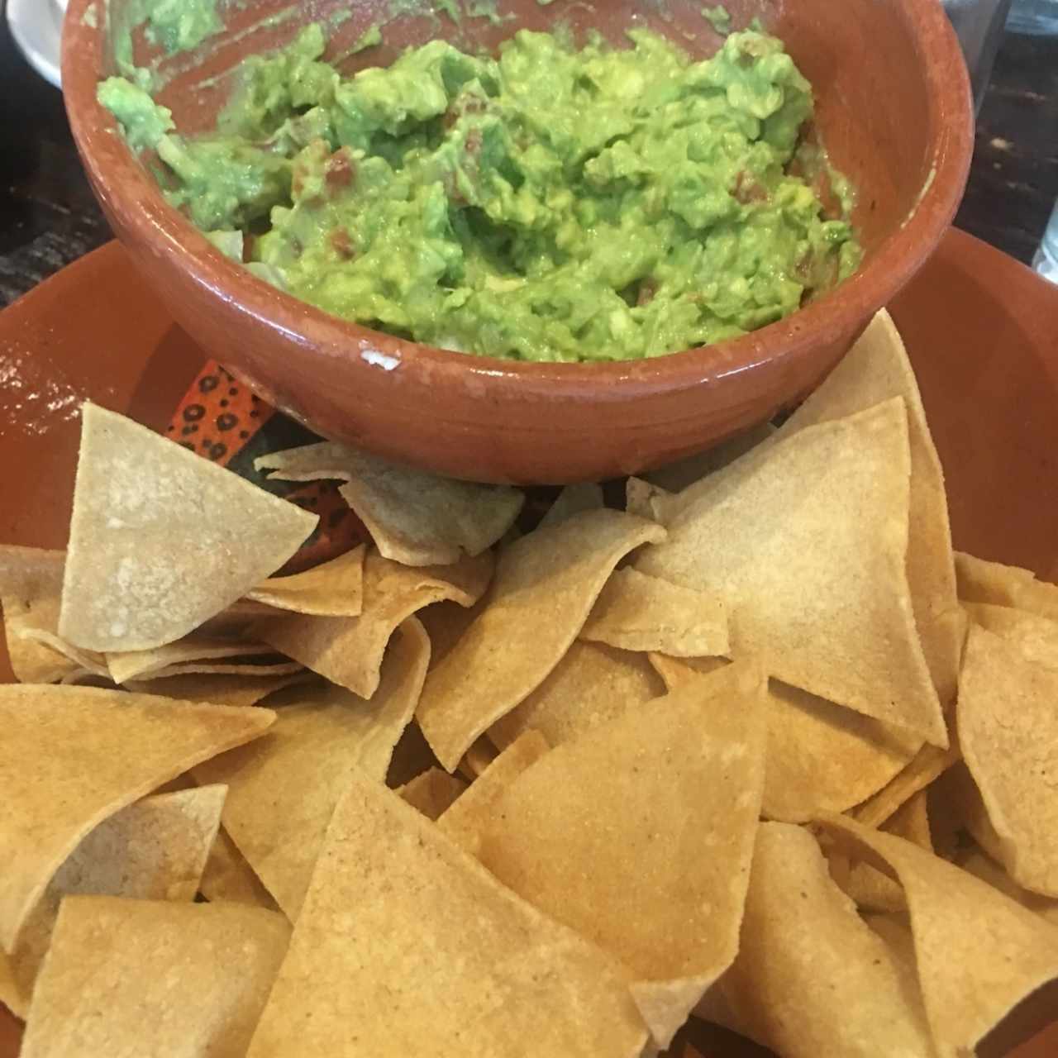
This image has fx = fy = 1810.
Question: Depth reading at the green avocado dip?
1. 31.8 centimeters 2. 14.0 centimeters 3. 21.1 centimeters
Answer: 1. 31.8 centimeters

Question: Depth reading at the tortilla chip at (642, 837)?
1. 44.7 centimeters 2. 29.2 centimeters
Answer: 2. 29.2 centimeters

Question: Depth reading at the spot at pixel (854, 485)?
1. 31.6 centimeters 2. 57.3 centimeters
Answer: 1. 31.6 centimeters

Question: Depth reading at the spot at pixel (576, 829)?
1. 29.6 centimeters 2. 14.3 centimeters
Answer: 1. 29.6 centimeters

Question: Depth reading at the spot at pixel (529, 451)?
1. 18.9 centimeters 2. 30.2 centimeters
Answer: 2. 30.2 centimeters

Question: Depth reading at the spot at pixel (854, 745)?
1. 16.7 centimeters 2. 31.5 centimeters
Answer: 2. 31.5 centimeters

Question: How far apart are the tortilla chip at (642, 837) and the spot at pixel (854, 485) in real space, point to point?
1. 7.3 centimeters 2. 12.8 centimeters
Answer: 1. 7.3 centimeters

